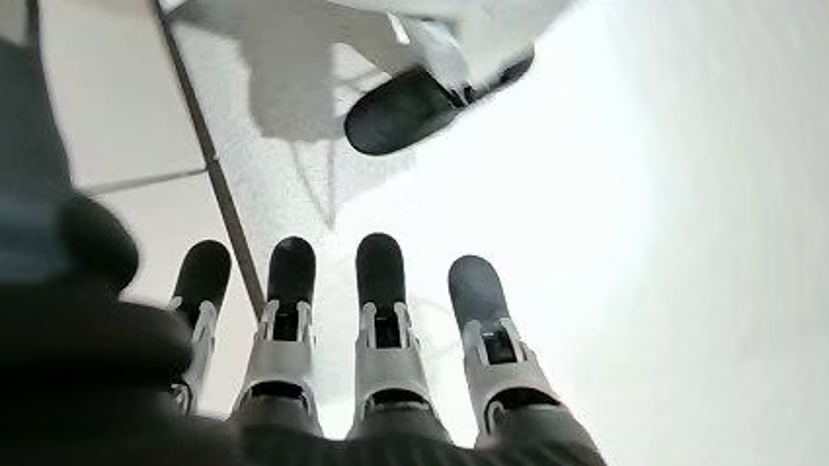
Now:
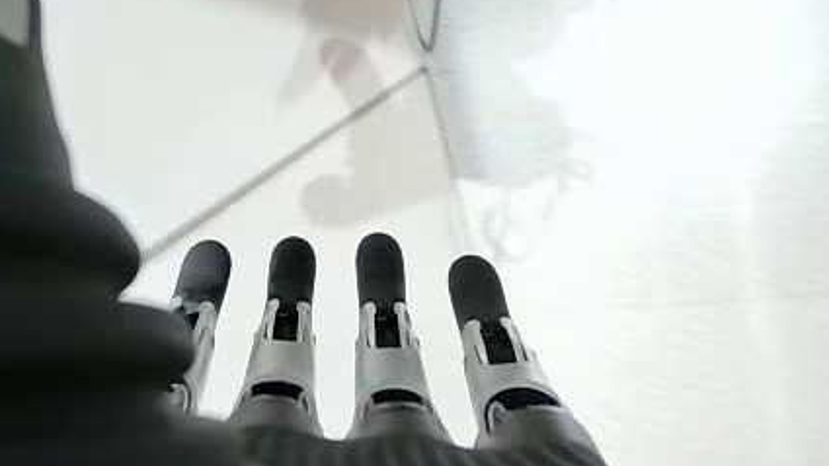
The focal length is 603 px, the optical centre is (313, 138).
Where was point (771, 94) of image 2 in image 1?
[517, 181]
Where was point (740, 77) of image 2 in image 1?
[489, 167]
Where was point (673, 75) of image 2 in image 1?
[435, 170]
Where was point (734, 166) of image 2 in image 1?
[502, 253]
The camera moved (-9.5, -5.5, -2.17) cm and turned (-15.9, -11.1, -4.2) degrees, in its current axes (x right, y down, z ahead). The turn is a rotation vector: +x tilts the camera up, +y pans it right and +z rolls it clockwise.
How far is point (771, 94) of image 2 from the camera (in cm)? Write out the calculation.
Same point in image 1: (517, 181)
Lens distortion: too large to triangulate
Depth ≈ 52.8 cm
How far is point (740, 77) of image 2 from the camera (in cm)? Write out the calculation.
Same point in image 1: (489, 167)
Lens distortion: too large to triangulate
Depth ≈ 53.2 cm
